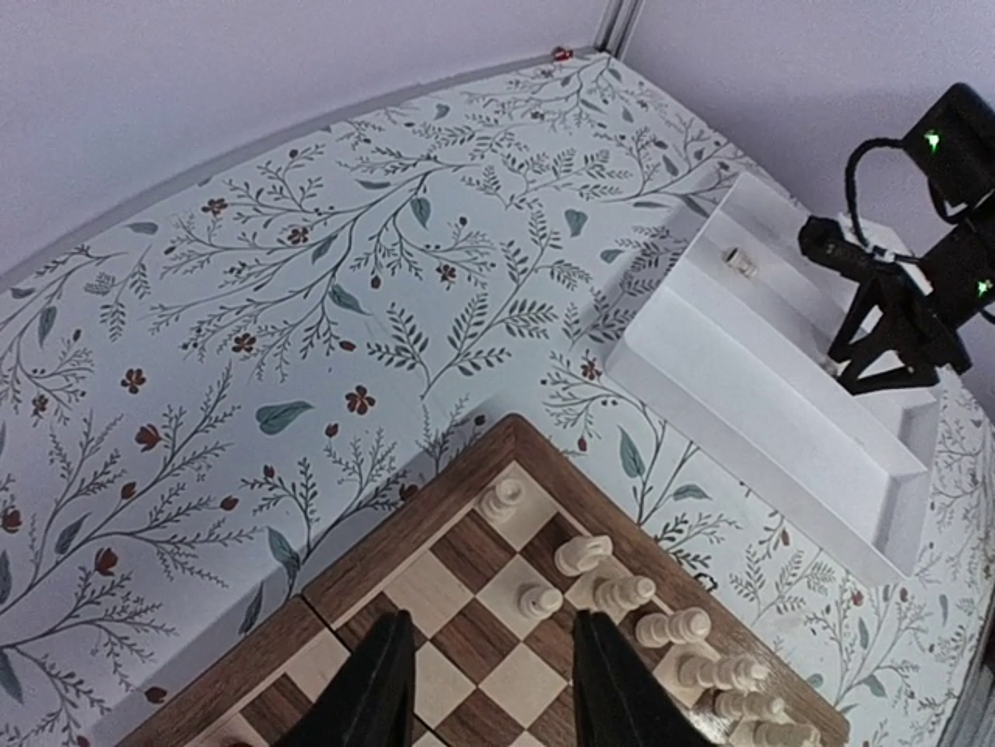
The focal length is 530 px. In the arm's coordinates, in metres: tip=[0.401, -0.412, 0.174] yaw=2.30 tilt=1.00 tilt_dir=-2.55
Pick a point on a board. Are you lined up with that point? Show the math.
Board: pixel (492, 668)
Going straight down, the gripper lands at: (431, 644)
Offset right in the picture ≈ 0.027 m
Offset up in the picture ≈ -0.010 m
Picture right, in the arm's axes = (cos(yaw), sin(yaw)) = (cos(2.30), sin(2.30)) = (-0.666, 0.746)
Picture up, in the arm's axes = (-sin(yaw), cos(yaw)) = (-0.746, -0.666)
Move = offset right × picture right + offset up × picture up = 0.027 × (-0.666, 0.746) + (-0.010) × (-0.746, -0.666) = (-0.011, 0.027) m
Target = tip + move = (0.401, -0.412) + (-0.011, 0.027) = (0.390, -0.385) m
Distance to move = √((-0.011)² + 0.027²) = 0.029 m
Lined up (within 0.02 m)? 0.029 ≥ 0.02, so no
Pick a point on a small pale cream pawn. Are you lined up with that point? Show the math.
Small pale cream pawn: pixel (619, 595)
Going straight down, the gripper lands at: (431, 644)
Offset right in the picture ≈ 0.086 m
Offset up in the picture ≈ 0.023 m
Picture right, in the arm's axes = (cos(yaw), sin(yaw)) = (cos(2.30), sin(2.30)) = (-0.666, 0.746)
Picture up, in the arm's axes = (-sin(yaw), cos(yaw)) = (-0.746, -0.666)
Move = offset right × picture right + offset up × picture up = 0.086 × (-0.666, 0.746) + 0.023 × (-0.746, -0.666) = (-0.074, 0.049) m
Target = tip + move = (0.401, -0.412) + (-0.074, 0.049) = (0.327, -0.363) m
Distance to move = √((-0.074)² + 0.049²) = 0.089 m
Lined up (within 0.02 m)? 0.089 ≥ 0.02, so no
